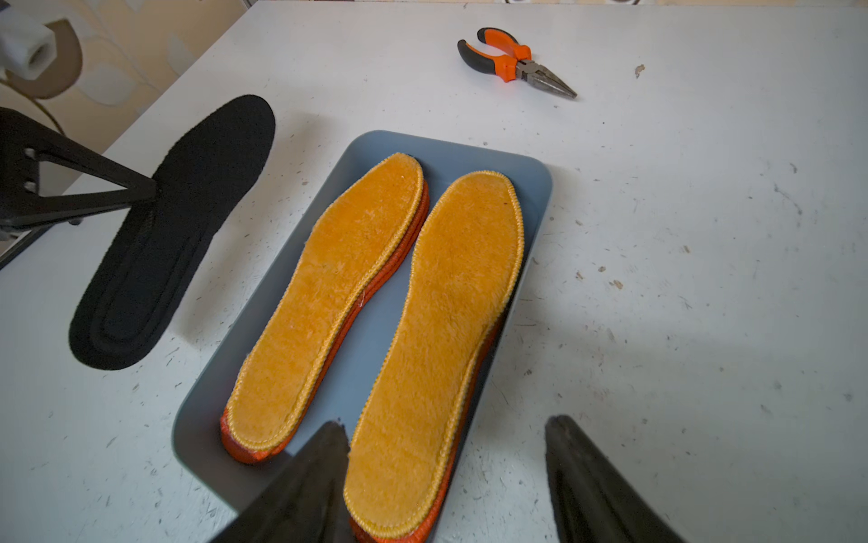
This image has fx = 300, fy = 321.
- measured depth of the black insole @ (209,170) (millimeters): 281
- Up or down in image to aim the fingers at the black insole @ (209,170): up
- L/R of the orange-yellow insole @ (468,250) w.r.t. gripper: right
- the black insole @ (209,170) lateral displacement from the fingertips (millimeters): left 217
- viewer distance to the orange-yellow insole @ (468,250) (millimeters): 222
